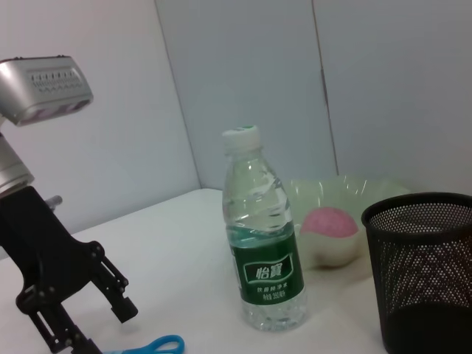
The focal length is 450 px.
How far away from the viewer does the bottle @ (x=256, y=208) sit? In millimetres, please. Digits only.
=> 366
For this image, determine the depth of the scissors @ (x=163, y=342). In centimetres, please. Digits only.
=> 40.2
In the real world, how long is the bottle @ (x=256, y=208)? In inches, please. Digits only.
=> 7.0
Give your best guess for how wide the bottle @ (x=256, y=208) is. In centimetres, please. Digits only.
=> 5.7
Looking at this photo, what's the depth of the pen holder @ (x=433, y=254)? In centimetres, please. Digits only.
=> 28.6
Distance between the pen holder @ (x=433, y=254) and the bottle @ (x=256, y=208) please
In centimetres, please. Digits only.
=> 13.7
